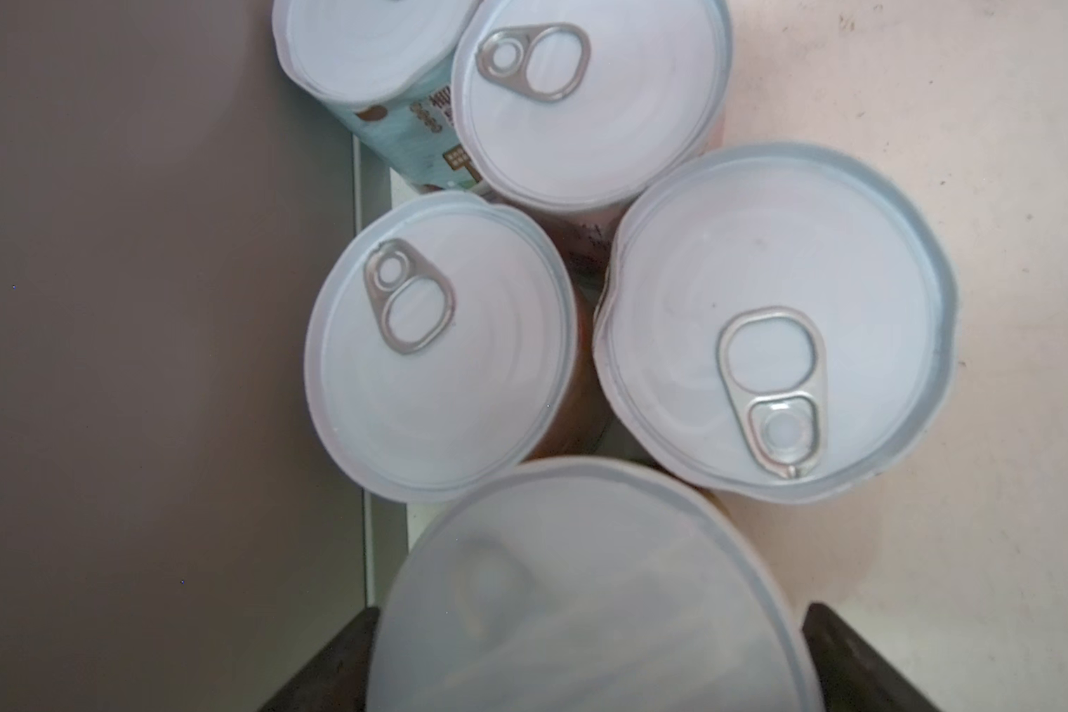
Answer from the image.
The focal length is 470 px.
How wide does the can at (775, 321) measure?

7.3 cm

